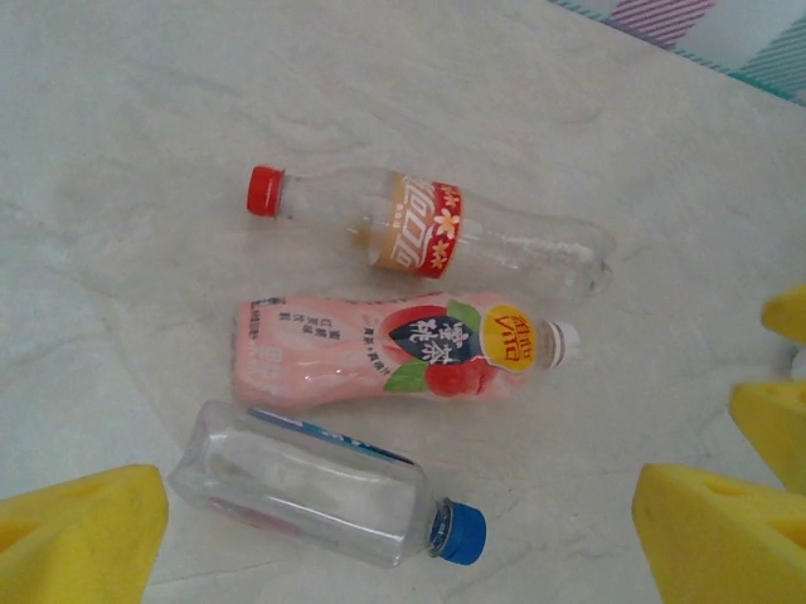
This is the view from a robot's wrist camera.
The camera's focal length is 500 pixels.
Input: If the camera photo were rotated 360 degrees, which side of the blue cap near <466, 534> would the red cap near <265, 191> appear on: right or left?
A. left
B. right
Output: A
Input: Which of the red cap near <265, 191> or the blue cap near <466, 534> sits with a smaller gap to the image's upper border?
A. the blue cap
B. the red cap
Output: B
Input: If a visual-servo error is the blue cap near <466, 534>'s pixel position minus the red cap near <265, 191>'s, does the x part of that error point left or right?
A. left
B. right
Output: B
